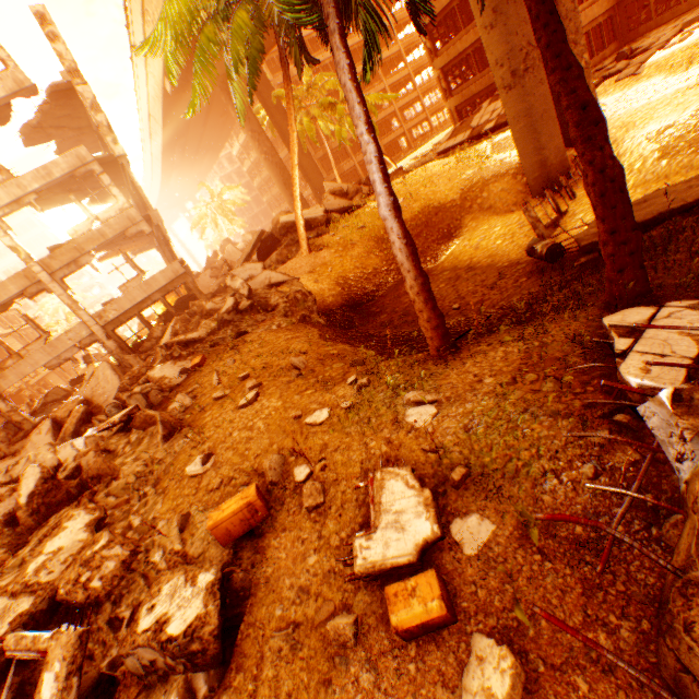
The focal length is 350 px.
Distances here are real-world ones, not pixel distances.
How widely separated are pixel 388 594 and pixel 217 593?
1.92m

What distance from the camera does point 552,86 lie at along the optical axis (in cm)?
517

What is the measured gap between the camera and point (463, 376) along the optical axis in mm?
5492

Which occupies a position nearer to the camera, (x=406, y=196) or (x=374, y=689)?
(x=374, y=689)

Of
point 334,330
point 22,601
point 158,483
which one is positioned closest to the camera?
point 22,601

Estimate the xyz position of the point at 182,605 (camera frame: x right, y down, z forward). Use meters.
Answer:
(-1.86, 2.86, 3.90)

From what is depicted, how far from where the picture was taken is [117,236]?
17125 mm

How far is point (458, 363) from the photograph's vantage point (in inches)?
233

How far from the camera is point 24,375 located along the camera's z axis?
15984 mm

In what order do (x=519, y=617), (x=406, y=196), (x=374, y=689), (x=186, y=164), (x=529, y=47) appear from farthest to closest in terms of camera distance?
(x=186, y=164), (x=406, y=196), (x=529, y=47), (x=374, y=689), (x=519, y=617)

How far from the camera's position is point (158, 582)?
4.52 metres

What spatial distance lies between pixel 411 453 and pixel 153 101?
40664 mm

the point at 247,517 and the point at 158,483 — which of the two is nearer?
the point at 247,517

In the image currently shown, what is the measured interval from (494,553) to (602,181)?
196 inches

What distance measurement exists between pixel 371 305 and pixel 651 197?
8807 millimetres

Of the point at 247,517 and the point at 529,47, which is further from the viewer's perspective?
the point at 529,47

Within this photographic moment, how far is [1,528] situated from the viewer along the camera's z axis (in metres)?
7.21

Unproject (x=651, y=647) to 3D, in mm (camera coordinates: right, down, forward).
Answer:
(2110, 2079, 2441)

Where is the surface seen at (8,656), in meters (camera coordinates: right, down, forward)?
(-4.43, 3.99, 4.53)

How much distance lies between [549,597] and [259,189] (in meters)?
73.2

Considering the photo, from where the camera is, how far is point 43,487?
23.6 ft

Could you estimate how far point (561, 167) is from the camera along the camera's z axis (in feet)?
47.1

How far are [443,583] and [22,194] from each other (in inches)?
829
